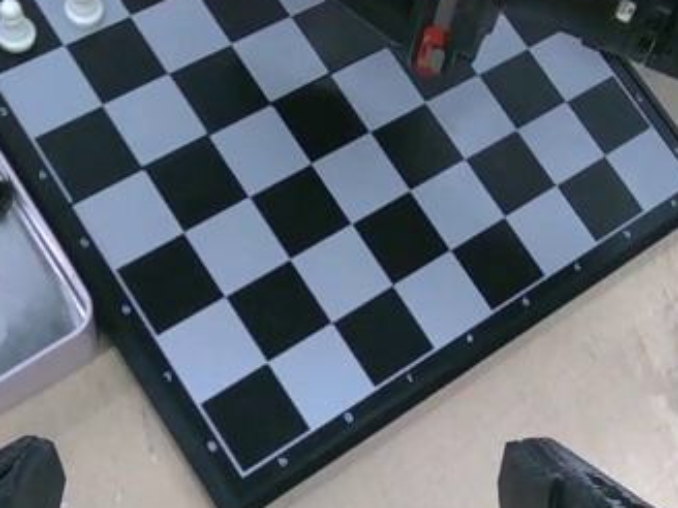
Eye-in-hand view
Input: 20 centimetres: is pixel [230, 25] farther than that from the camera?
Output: yes
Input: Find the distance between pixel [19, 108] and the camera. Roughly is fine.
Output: 37 centimetres
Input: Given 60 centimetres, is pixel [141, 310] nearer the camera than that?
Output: yes
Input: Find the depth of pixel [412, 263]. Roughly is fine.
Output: 38 centimetres
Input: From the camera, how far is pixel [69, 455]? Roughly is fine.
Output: 34 centimetres
